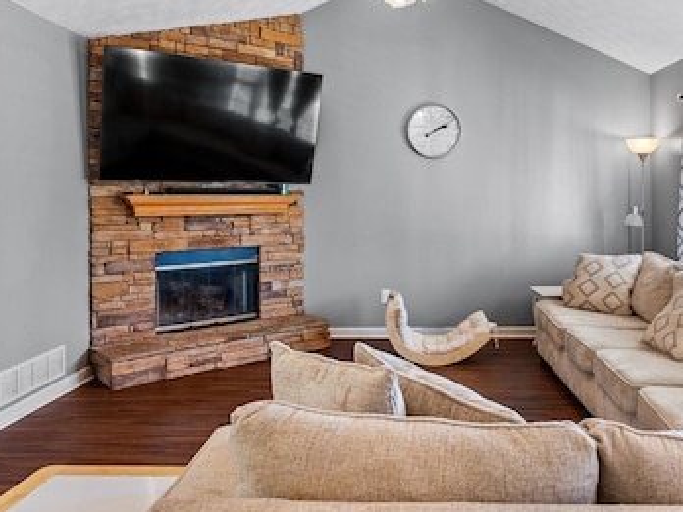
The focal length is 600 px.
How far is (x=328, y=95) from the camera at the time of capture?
5311mm

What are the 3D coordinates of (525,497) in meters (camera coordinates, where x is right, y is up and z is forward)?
(0.34, -0.44, 1.08)

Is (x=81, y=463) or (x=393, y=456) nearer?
(x=393, y=456)

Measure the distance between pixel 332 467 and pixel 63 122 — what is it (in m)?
3.75

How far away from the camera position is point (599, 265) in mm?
4343

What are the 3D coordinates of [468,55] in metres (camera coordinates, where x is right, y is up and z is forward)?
(1.17, 1.83, 5.26)

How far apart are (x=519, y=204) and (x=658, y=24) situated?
1.89 meters

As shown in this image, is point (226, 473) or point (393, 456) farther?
point (226, 473)

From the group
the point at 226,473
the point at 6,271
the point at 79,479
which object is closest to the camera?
the point at 226,473

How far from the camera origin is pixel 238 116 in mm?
4754

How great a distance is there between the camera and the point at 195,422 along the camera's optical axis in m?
3.59

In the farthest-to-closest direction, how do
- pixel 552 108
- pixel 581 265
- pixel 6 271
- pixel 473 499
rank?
pixel 552 108, pixel 581 265, pixel 6 271, pixel 473 499

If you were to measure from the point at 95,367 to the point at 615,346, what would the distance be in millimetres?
3481

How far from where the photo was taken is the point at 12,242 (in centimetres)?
372

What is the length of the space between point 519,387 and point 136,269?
2912 millimetres

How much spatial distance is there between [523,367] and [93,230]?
3.30 metres

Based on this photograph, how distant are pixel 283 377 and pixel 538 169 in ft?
14.3

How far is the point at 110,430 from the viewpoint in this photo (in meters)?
3.54

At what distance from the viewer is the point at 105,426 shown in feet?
11.8

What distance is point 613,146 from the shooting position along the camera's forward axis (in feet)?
17.3

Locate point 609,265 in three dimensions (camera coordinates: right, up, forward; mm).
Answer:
(2037, -75, 4315)

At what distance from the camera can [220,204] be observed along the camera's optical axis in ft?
15.9

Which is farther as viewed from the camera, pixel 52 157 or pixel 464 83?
pixel 464 83
